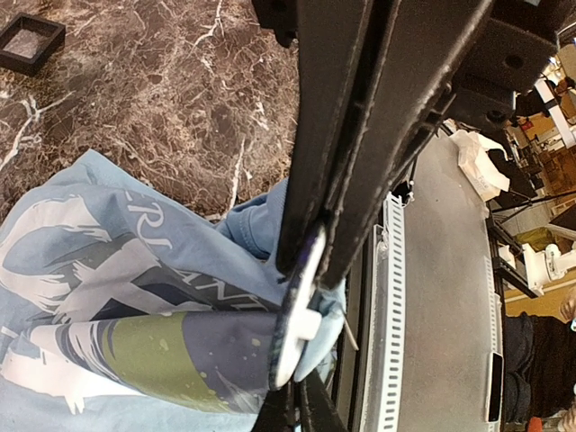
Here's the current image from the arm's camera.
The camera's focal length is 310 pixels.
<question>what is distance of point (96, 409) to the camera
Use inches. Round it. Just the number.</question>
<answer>6</answer>
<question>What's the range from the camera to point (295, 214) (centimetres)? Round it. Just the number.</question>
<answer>6</answer>
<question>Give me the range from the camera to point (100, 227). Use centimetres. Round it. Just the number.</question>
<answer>17</answer>
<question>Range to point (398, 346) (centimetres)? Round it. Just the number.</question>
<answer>36</answer>
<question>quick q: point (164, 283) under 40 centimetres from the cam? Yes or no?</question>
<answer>yes</answer>
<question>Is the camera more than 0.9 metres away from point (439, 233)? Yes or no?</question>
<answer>no</answer>
